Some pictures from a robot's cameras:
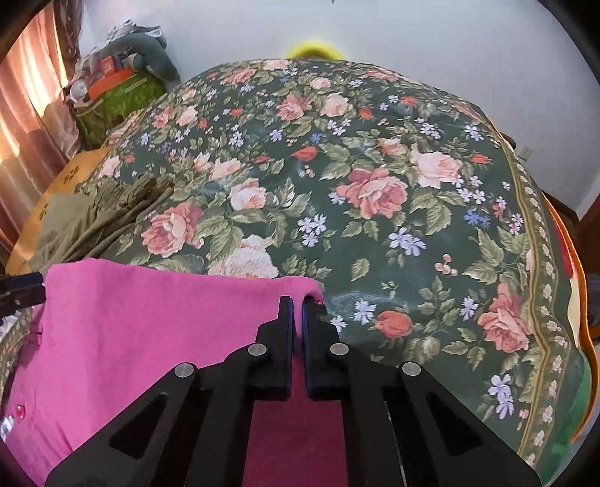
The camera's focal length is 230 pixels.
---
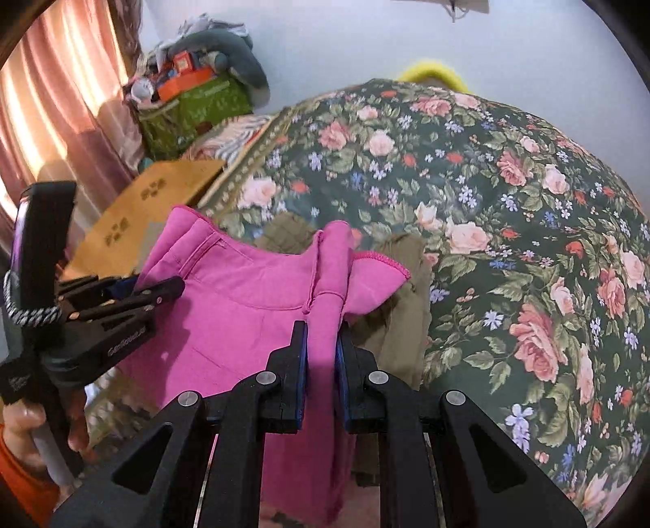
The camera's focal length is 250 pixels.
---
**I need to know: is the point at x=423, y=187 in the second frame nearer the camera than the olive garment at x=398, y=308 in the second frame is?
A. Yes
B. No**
B

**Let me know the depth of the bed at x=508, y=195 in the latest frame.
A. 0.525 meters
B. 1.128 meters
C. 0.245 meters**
C

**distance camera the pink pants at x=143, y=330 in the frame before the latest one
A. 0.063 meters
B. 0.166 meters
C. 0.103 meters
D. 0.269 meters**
C

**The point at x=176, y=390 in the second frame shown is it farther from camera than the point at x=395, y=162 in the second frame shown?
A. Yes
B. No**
B

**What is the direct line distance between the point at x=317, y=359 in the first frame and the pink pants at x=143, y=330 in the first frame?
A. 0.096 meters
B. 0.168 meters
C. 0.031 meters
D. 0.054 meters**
A

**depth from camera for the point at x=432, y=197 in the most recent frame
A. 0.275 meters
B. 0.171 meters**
A

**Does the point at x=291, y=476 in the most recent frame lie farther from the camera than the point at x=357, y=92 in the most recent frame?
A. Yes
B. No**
B

